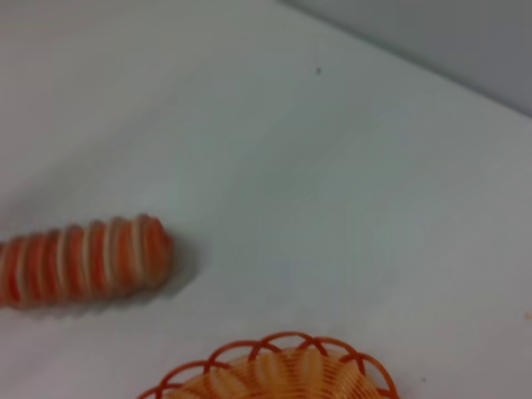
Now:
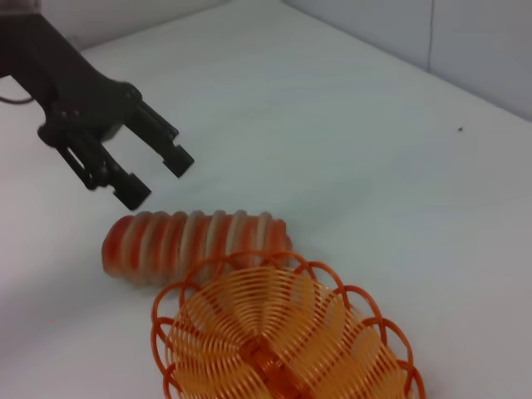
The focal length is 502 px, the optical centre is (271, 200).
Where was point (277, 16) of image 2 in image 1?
out of view
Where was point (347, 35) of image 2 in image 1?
out of view
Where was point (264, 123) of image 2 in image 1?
[124, 110]
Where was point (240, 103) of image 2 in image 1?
[93, 87]
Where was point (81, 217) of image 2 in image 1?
out of view
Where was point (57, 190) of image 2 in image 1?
out of view
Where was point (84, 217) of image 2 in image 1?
out of view
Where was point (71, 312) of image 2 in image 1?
out of view
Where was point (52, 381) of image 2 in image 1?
out of view
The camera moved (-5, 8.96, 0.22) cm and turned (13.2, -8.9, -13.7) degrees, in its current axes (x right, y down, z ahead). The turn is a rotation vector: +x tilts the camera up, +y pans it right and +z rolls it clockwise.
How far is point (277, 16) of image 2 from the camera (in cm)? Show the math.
In image 1: out of view, so can't triangulate
Depth ≈ 77.8 cm
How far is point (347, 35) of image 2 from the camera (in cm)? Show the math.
In image 1: out of view, so can't triangulate
Depth ≈ 68.2 cm
